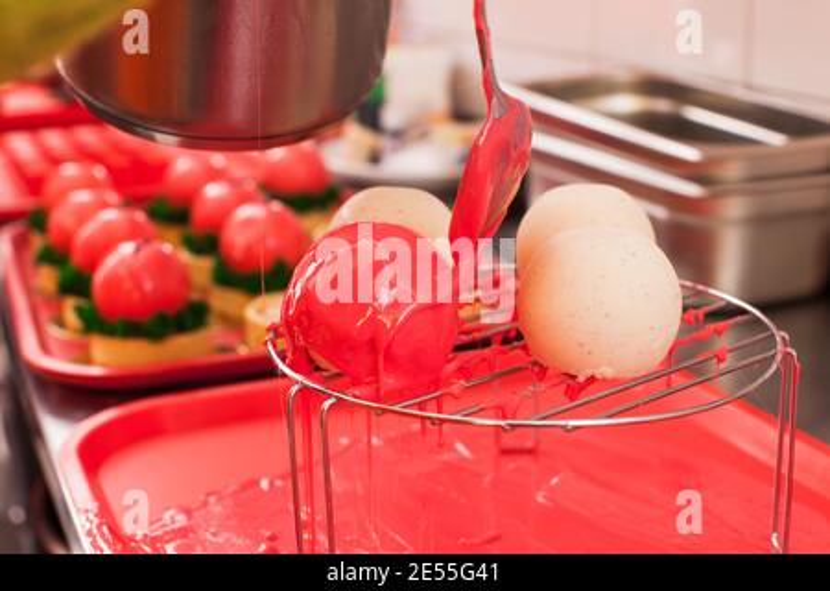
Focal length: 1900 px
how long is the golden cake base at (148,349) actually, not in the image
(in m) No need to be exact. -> 0.07 metres.
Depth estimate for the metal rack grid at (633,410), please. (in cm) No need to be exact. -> 85 centimetres.
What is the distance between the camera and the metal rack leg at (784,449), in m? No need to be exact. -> 0.83 metres.
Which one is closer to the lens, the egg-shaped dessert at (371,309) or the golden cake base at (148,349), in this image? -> The egg-shaped dessert.
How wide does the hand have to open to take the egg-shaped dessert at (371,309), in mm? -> 61 millimetres.
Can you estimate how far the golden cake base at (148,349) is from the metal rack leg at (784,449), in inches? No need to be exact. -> 14 inches.
